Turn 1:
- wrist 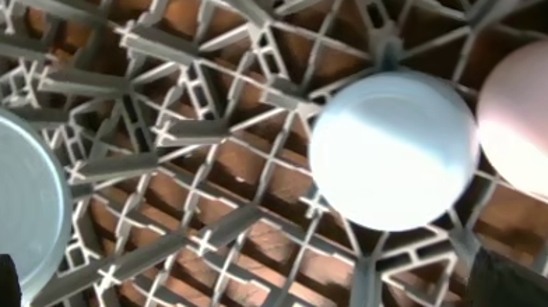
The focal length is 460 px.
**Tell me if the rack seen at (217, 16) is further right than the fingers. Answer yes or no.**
no

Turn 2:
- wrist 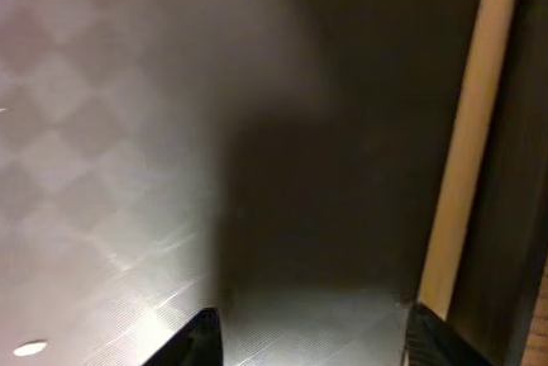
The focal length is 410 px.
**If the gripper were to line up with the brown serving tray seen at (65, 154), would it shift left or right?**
Easy: left.

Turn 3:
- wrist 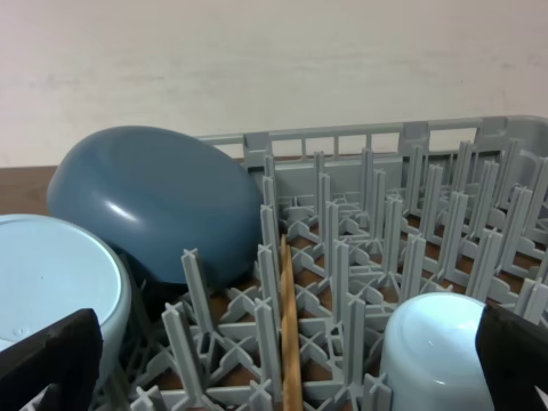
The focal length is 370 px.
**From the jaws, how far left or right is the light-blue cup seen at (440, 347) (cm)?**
Just about 6.5 cm right.

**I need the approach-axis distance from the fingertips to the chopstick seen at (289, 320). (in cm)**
14.8 cm in the pointing direction.

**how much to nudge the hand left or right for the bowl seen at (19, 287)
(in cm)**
It comes to 13.6 cm left.

